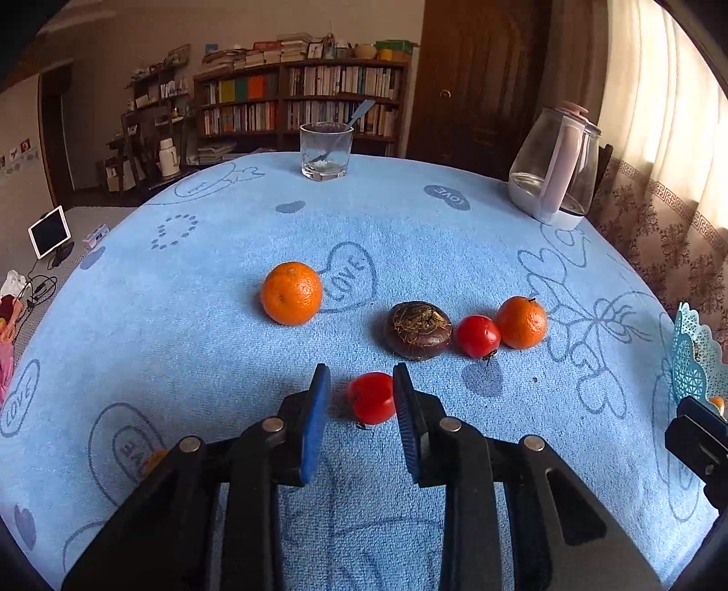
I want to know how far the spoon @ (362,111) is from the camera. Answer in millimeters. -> 295 millimeters
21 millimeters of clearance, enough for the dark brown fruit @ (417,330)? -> no
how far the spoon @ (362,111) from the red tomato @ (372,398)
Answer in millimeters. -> 330 millimeters
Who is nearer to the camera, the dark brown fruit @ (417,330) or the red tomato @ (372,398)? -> the red tomato
